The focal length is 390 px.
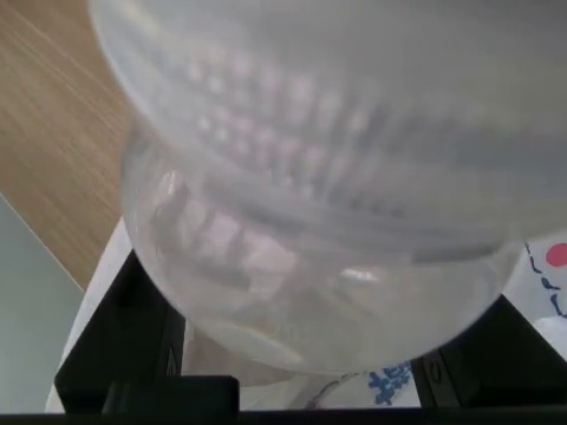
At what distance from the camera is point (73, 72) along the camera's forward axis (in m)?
0.319

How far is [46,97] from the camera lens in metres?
0.316

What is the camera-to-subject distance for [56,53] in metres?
0.330

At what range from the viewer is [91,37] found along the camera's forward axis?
32.8 cm

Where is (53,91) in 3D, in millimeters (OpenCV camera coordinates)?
(-203, -107, 317)

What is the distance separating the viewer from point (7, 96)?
324 millimetres

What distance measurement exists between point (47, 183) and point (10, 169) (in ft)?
0.146

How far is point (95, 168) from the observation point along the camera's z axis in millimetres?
286

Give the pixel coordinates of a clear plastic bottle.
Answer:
[320, 201]

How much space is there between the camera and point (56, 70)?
324 mm

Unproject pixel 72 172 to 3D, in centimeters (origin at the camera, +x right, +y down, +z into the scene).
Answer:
(-16.8, -3.2, 28.8)

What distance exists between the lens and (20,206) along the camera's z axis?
0.286 m

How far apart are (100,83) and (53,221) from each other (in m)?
0.124
